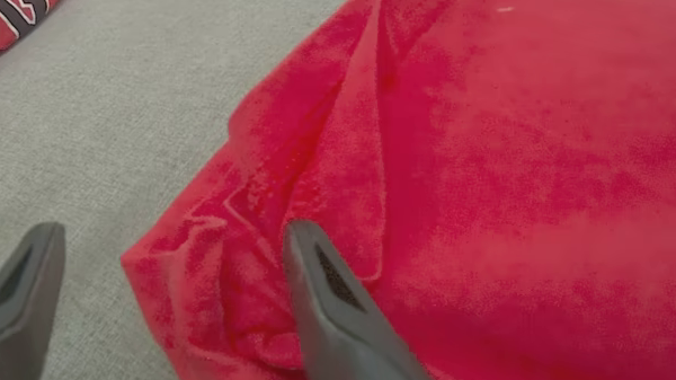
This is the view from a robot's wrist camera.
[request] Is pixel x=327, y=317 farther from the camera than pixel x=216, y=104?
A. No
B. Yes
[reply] A
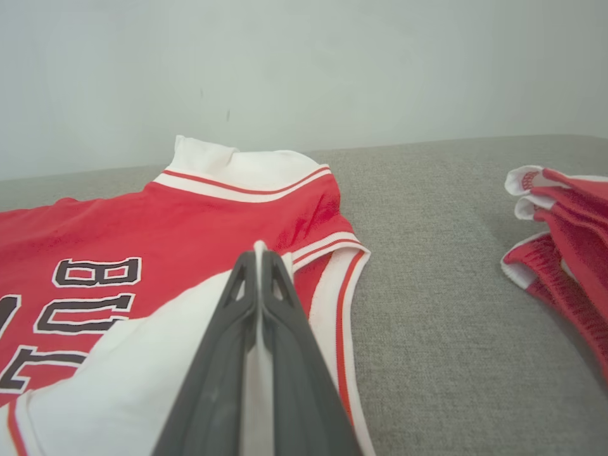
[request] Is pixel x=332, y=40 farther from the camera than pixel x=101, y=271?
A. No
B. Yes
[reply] B
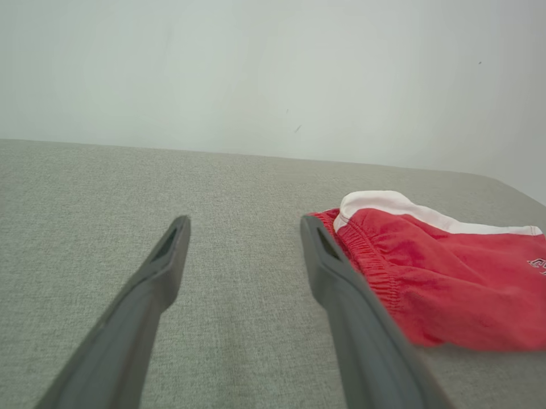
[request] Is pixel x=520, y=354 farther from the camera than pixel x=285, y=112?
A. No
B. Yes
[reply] A
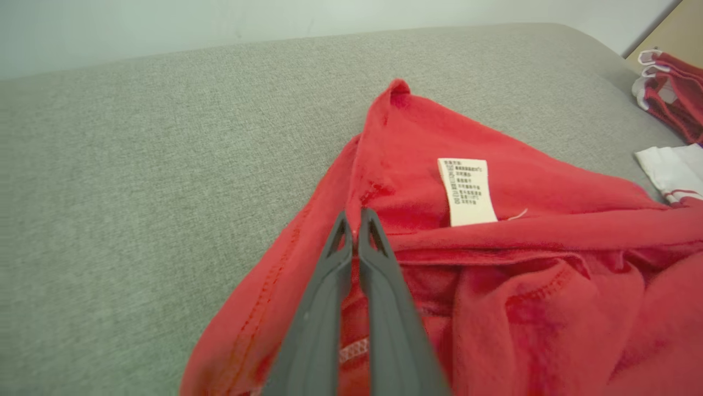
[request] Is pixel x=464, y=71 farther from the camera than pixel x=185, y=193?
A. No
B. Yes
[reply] B
